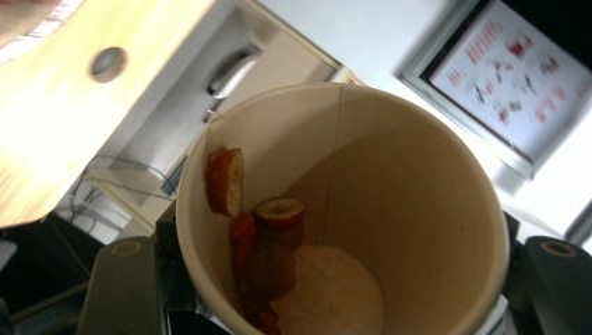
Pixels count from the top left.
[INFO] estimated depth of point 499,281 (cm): 6.2
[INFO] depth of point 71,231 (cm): 120.5
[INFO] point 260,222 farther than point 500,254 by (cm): 5.3
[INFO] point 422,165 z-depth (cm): 9.5
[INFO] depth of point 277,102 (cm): 9.6
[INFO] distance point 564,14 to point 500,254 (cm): 180.7
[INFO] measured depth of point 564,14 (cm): 130.8
